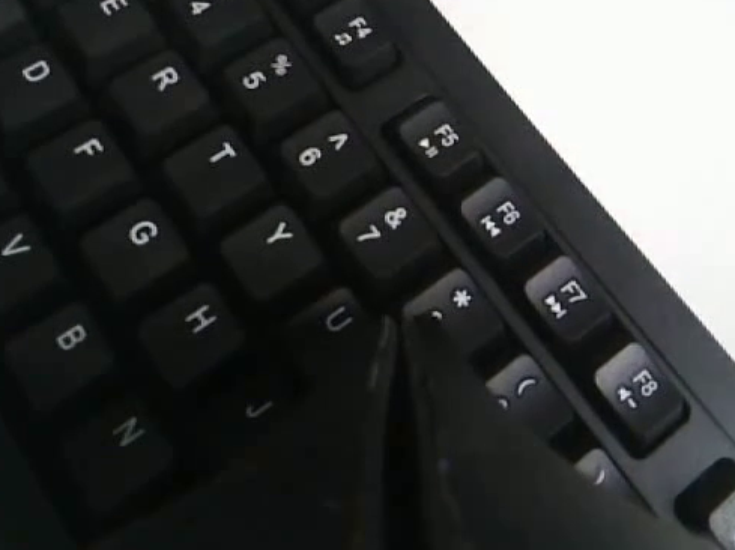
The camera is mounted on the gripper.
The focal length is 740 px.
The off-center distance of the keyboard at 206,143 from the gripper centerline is 1.4 inches to the left.
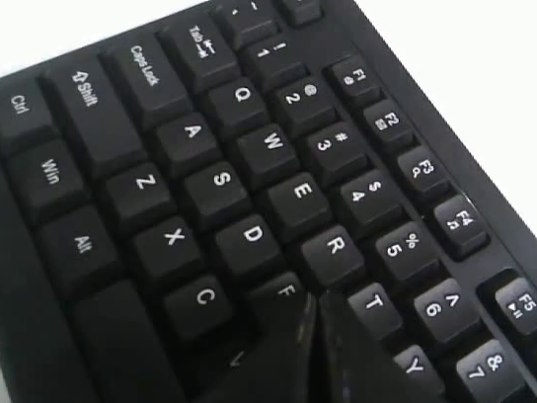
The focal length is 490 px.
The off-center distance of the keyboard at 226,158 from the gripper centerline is 1.0 inches to the left.
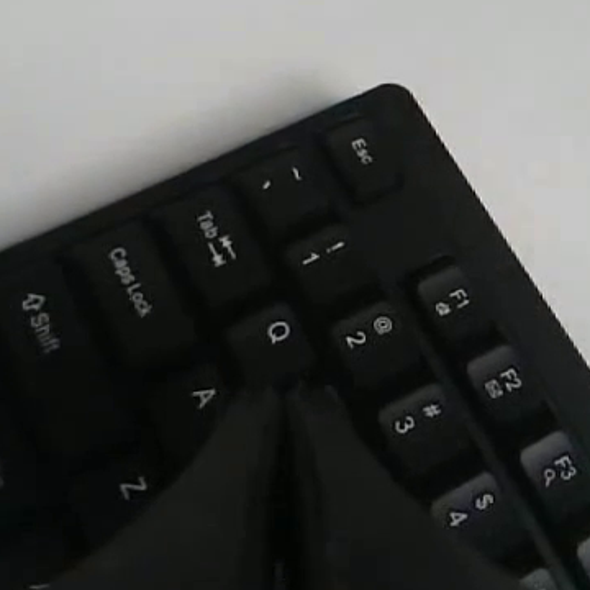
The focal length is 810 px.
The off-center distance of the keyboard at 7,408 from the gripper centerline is 2.0 inches to the left.
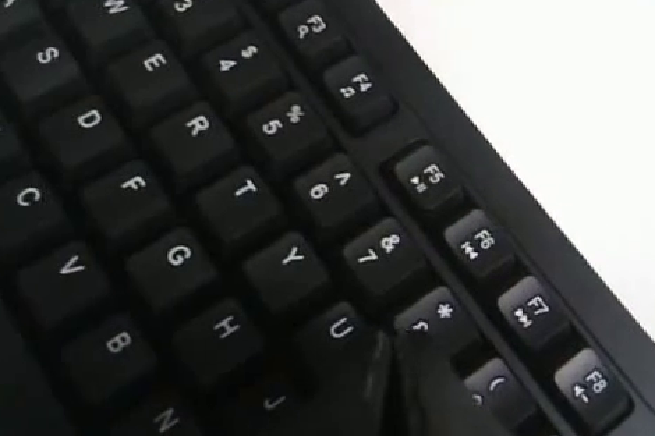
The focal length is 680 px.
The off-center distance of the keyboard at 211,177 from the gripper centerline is 1.5 inches to the left.
